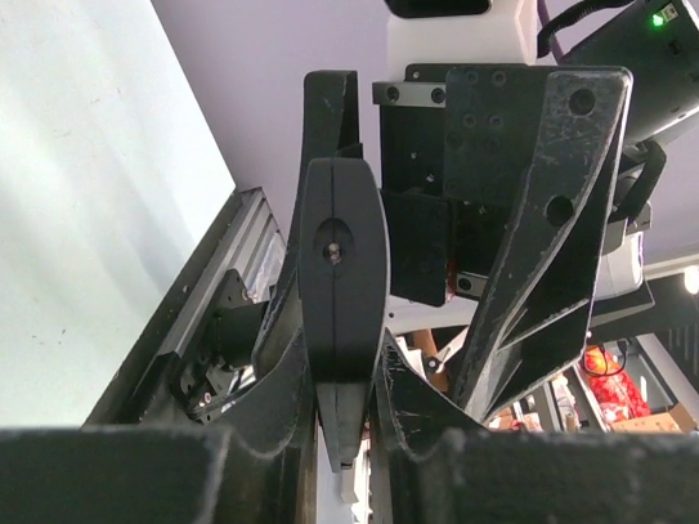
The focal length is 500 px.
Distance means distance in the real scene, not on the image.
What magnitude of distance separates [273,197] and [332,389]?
0.72 m

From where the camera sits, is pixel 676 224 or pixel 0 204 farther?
pixel 676 224

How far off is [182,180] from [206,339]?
18.4 cm

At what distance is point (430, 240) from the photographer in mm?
215

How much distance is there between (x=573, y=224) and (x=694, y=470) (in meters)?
0.13

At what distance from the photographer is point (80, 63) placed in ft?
1.43

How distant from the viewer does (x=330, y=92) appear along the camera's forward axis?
0.20m

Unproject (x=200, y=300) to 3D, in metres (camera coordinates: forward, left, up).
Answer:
(0.522, 0.155, -0.040)

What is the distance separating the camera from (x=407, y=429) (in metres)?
0.08

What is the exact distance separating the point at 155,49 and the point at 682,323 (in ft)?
3.35

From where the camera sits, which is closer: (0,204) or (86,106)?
(0,204)

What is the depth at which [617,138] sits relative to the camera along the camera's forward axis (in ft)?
0.52

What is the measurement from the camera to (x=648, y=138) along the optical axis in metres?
0.23

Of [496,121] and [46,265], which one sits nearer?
[496,121]

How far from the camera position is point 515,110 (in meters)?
0.18

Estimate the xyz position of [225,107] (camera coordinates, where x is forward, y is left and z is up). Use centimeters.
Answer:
(71.3, 17.6, 22.0)

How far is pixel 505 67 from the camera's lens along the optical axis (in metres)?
0.17

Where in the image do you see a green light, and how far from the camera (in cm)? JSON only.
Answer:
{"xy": [654, 19], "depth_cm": 19.9}
